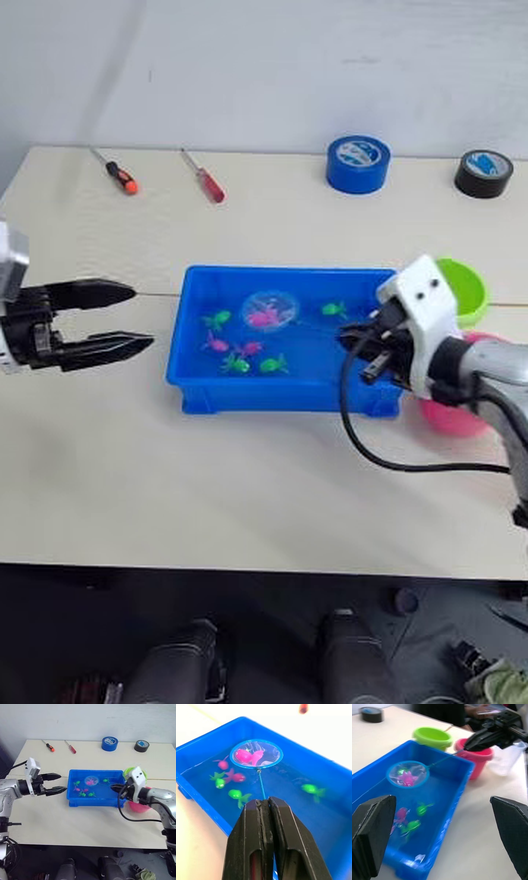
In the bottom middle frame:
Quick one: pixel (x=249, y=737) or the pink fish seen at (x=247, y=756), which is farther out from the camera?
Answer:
Looks like pixel (x=249, y=737).
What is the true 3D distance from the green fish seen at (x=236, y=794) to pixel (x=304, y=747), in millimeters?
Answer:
Roughly 137 mm in a straight line.
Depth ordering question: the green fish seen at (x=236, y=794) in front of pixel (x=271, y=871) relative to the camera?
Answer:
no
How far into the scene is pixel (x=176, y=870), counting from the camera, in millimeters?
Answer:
193 mm or so.
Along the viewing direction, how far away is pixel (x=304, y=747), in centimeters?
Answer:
That's 24.4 cm.
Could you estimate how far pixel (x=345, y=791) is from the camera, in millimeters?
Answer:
Depth: 234 mm.
